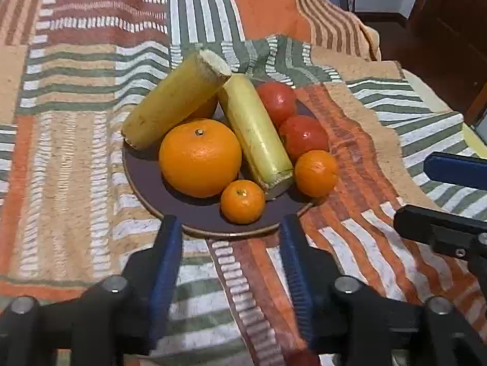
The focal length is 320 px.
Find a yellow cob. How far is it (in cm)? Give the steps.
Position in the image: (270, 165)
Edges: (240, 142), (274, 126)
Size in the image = sqrt((274 - 240)^2 + (142 - 126)^2) = 38 px
True size: about 3.2 cm
Depth = focal length * true size / size in the image = 320 * 3.2 / 38 = 26.9 cm
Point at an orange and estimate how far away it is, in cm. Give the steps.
Position in the image: (201, 156)
Edges: (160, 170), (240, 147)
Size in the image = sqrt((240 - 160)^2 + (170 - 147)^2) = 83 px
True size: about 6.6 cm
Depth = focal length * true size / size in the image = 320 * 6.6 / 83 = 25.4 cm
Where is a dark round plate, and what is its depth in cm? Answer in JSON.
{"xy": [201, 216], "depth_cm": 25.0}
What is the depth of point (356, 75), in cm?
40.4
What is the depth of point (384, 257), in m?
0.225
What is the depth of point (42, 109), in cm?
30.8
